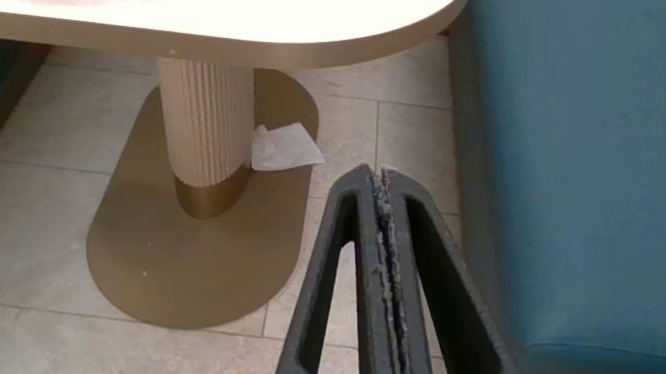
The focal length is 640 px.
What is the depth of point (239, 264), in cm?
112.1
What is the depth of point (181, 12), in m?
0.396
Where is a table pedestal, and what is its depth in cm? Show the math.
Location: (201, 217)
Opposite edges: (110, 181), (305, 212)
Size in pixels = √((305 − 110)² + (212 − 181)²) = 197 px
Physical size ≈ 38.1 cm
Distance = focal length × physical size ÷ size in pixels = 640 × 38.1 ÷ 197 = 123.8 cm
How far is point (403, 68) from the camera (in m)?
1.511
